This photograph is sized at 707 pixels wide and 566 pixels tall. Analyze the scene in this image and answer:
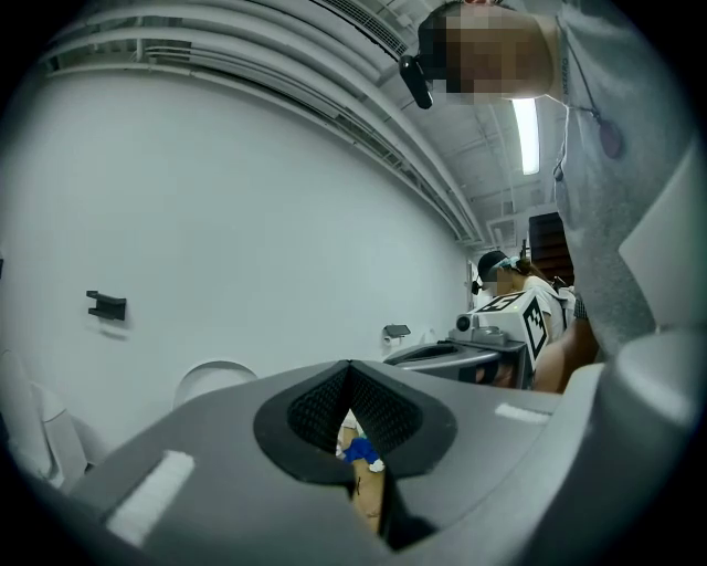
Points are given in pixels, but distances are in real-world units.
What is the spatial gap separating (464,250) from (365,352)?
3.262m

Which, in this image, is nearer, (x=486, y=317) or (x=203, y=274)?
(x=486, y=317)

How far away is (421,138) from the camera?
41.70 inches

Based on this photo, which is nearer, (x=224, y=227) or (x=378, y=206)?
(x=224, y=227)

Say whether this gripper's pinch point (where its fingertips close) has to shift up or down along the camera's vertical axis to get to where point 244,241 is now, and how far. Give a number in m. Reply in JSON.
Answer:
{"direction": "up", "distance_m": 0.242}

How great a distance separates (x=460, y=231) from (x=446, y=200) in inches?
41.73

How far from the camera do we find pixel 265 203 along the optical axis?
0.800 m

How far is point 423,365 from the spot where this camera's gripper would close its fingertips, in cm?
5.5

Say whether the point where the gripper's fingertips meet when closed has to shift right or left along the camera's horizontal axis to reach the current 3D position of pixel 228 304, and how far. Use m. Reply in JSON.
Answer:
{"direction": "left", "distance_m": 0.572}

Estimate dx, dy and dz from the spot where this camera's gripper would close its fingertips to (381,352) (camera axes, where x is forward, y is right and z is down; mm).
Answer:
(1138, 229, 519)

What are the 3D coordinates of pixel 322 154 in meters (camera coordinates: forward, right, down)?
(1.061, -0.221, -0.941)

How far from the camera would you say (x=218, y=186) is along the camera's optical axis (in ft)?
2.058

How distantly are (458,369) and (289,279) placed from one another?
0.862 m

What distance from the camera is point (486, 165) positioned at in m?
1.438

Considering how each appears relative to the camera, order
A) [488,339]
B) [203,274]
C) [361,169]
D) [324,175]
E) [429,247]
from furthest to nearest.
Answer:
[429,247], [361,169], [324,175], [203,274], [488,339]

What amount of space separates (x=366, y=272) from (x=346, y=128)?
128.1cm

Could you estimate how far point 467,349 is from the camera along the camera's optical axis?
0.140 metres

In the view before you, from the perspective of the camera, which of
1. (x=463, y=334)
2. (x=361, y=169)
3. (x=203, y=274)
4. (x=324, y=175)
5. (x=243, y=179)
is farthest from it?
(x=361, y=169)

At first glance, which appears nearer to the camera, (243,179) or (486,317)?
(486,317)

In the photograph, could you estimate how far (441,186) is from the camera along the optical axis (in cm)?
161.1

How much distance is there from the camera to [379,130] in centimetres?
103.3

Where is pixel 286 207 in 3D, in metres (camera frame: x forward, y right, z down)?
(0.879, -0.374, -0.419)

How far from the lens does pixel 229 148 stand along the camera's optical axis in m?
0.646

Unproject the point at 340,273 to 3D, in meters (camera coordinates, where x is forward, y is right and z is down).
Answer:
(1.078, -0.071, -0.042)

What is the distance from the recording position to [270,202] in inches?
32.09

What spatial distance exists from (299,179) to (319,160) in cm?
27.1

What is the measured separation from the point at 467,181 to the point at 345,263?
2.117 metres
